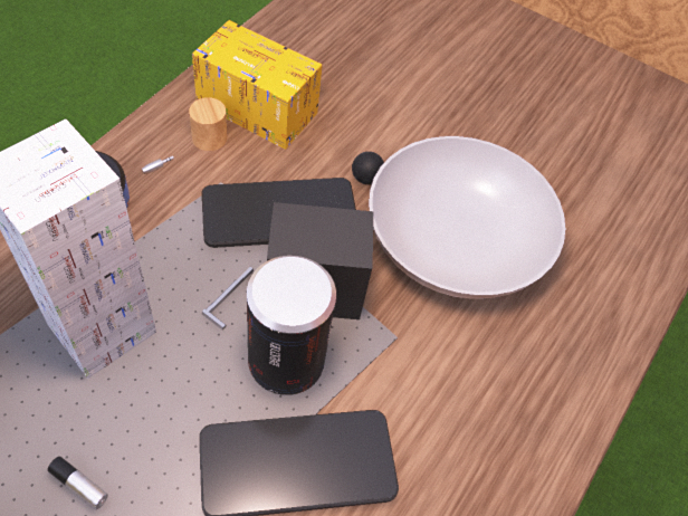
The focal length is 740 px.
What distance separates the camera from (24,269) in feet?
1.753

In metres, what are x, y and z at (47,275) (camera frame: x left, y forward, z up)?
(0.196, 0.477, -0.012)

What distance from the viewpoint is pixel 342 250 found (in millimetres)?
602

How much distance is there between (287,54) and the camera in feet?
2.459

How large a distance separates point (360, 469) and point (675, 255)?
39.3 centimetres

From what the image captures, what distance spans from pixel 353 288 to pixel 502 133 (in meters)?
0.303

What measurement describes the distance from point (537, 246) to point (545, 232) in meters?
0.015

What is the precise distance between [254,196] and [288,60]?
0.145 m

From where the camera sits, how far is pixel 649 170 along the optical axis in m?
0.807

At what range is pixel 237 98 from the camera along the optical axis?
75.3 centimetres

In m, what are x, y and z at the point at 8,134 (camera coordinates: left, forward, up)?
(0.796, 1.699, 0.293)

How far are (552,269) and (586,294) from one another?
39mm

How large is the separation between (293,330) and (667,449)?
1.166m

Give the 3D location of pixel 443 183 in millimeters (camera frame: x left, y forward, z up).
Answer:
(-102, 755, 76)

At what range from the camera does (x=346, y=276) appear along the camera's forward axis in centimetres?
60.7

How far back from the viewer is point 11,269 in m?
0.663

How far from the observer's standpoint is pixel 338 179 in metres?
0.745

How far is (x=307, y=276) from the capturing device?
54.5cm
